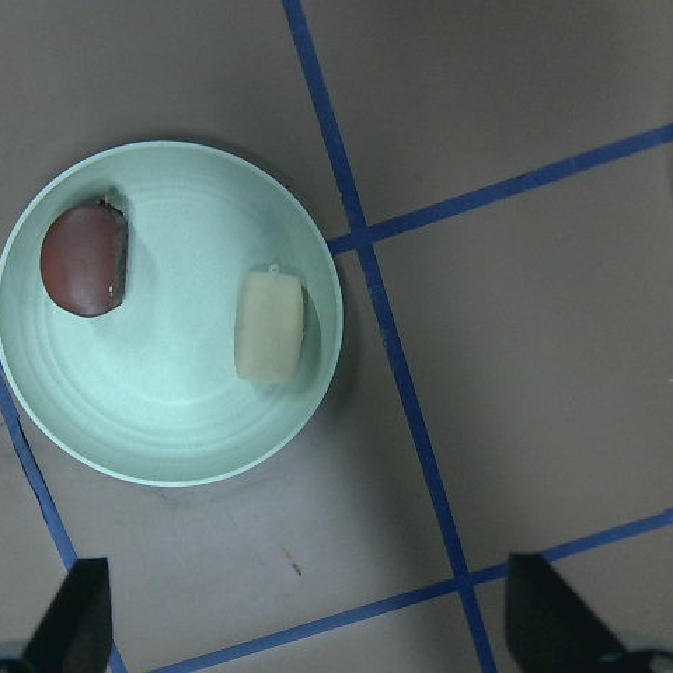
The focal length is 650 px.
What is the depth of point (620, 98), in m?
0.373
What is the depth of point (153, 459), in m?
0.401
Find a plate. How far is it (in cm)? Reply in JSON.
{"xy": [132, 389], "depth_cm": 40.2}
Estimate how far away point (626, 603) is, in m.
0.438
